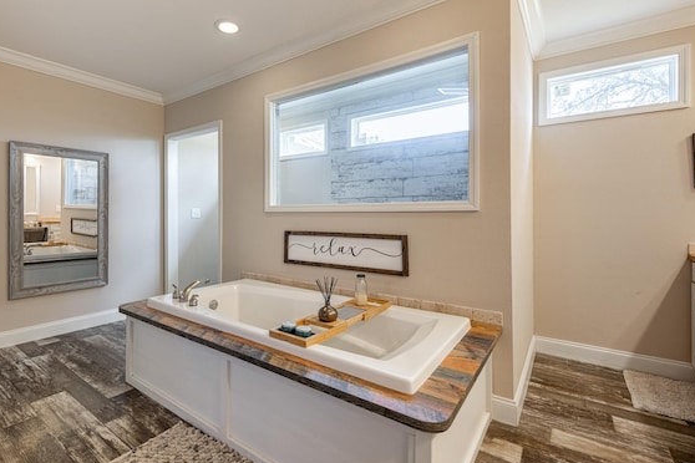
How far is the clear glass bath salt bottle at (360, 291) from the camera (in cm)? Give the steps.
Edge pixels: (360, 273), (360, 305)
Real size ≈ 20.2 cm
Size in pixels = 305 − 273 = 32 px
Focal length ≈ 350 px
Depth = focal length × real size / size in pixels = 350 × 20.2 / 32 = 220.9 cm
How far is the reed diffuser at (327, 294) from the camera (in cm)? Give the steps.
Edge pixels: (326, 276), (327, 323)
Real size ≈ 25.1 cm
Size in pixels = √((327 − 326)² + (323 − 276)²) = 47 px
Depth = focal length × real size / size in pixels = 350 × 25.1 / 47 = 186.9 cm
